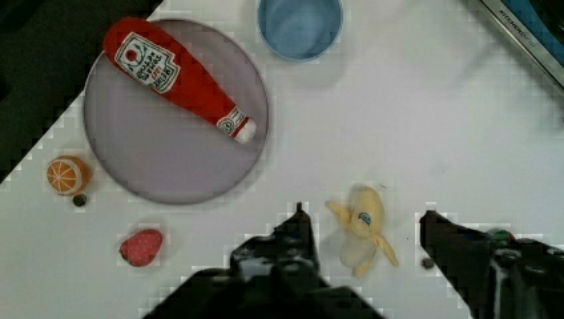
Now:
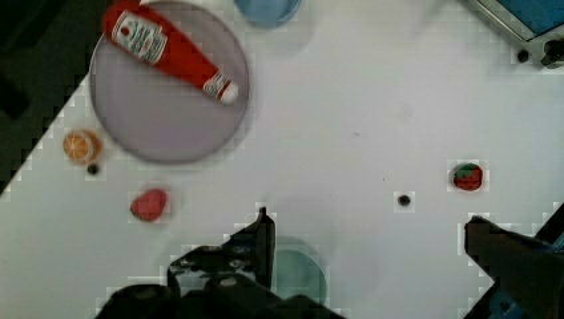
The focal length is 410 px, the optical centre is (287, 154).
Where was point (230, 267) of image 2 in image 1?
on the gripper
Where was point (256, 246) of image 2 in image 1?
on the gripper
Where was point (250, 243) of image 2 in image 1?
on the gripper
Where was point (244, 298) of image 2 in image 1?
on the gripper
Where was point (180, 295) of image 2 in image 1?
on the gripper
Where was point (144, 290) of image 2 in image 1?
on the gripper
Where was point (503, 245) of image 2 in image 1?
on the gripper
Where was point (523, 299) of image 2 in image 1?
on the gripper
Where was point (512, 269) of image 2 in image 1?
on the gripper
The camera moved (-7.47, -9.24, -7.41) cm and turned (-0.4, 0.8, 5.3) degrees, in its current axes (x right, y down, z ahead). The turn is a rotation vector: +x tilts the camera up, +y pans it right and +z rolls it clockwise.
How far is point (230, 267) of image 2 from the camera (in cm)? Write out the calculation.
Match in image 1: it moves with the camera, so can't triangulate
Estimated depth ~ 11.3 cm
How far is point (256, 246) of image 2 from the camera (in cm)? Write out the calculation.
Match in image 1: it moves with the camera, so can't triangulate
Estimated depth ~ 12.7 cm
